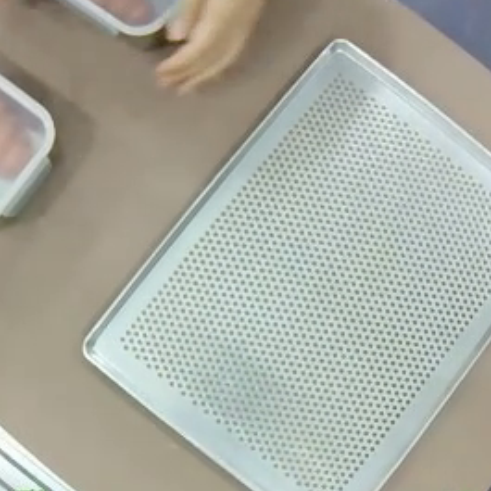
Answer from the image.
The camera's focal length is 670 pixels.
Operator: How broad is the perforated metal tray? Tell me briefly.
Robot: Approximately 16 in.
